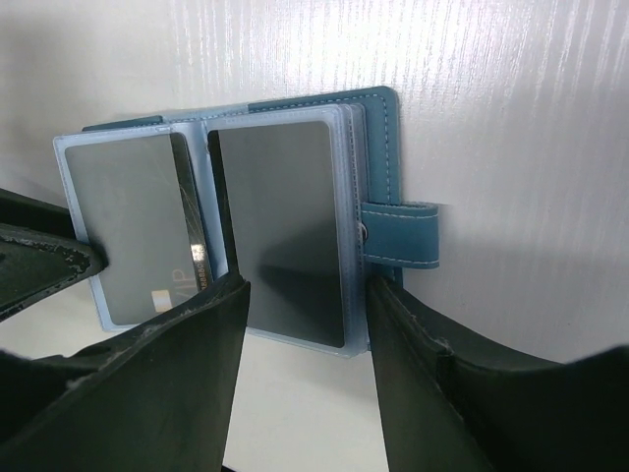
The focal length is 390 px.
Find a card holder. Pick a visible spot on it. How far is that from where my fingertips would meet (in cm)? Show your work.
Where the fingertips would meet: pixel (305, 281), depth: about 14.9 cm
Card holder: pixel (291, 189), depth: about 14.0 cm
Forward = object depth - fingertip depth = 14.0 - 14.9 = -0.9 cm
Right of the fingertips: about -0.5 cm
Down from the fingertips: about -3.4 cm
Straight-line distance = sqrt(forward^2 + right^2 + down^2) = sqrt((-0.9)^2 + (-0.5)^2 + (-3.4)^2) = 3.6 cm
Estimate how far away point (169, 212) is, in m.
0.163
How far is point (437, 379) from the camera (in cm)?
6.6
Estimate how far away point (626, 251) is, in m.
0.117
